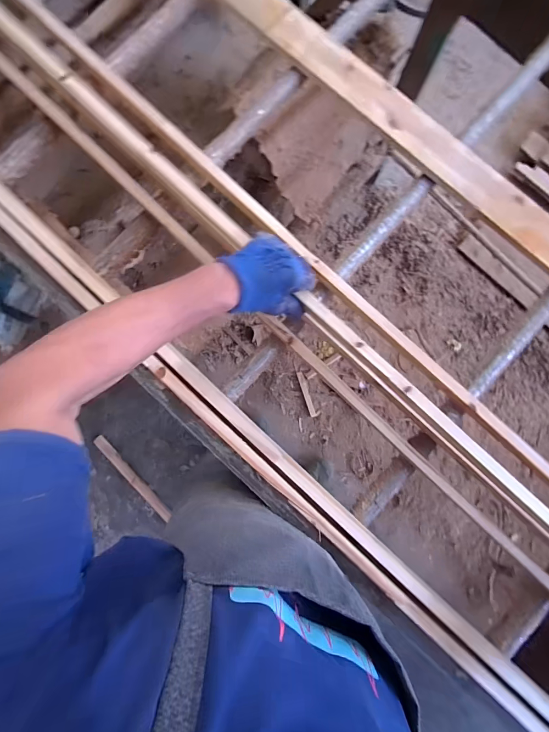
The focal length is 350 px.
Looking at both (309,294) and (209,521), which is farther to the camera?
(309,294)

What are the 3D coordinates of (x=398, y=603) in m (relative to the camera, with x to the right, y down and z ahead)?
(0.174, 0.334, 0.497)

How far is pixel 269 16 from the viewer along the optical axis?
62.7 centimetres

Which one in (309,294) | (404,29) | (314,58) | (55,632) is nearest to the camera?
(55,632)

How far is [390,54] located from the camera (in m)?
1.007

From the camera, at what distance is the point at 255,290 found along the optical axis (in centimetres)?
42.6

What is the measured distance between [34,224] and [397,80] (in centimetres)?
110.8

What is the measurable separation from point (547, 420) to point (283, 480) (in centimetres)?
157.6

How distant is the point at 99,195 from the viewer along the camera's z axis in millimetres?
1443

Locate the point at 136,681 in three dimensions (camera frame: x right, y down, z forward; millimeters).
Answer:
(-70, 161, 180)

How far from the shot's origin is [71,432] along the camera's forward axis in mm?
290

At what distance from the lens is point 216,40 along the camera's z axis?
5.529 feet

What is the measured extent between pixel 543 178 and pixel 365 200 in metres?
0.774

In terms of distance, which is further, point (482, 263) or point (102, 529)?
point (482, 263)

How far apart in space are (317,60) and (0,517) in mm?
792

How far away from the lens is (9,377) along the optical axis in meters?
0.282

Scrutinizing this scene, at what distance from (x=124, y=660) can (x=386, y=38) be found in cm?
131.4

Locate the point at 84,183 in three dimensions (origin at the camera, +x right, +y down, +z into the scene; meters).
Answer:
(-0.752, -0.726, 1.402)

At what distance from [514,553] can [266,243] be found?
60.0 cm

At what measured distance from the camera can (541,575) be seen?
552mm

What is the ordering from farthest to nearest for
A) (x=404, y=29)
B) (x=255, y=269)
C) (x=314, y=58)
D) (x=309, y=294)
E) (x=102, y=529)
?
(x=102, y=529) > (x=404, y=29) > (x=314, y=58) > (x=309, y=294) > (x=255, y=269)

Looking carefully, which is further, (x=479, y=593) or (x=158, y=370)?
(x=479, y=593)

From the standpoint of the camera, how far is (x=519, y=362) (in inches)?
59.55
